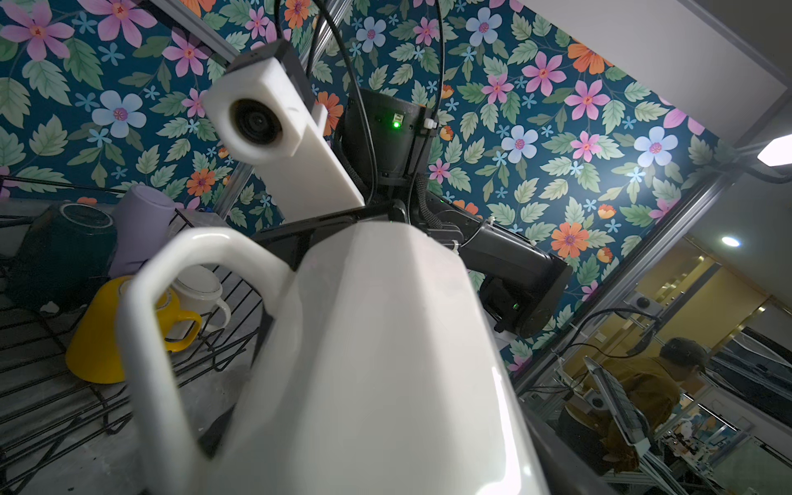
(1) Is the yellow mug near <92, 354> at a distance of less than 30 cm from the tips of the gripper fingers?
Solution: no
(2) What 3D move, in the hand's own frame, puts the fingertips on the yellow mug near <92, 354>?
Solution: left: 31.3 cm, then down: 14.3 cm, then forward: 16.5 cm
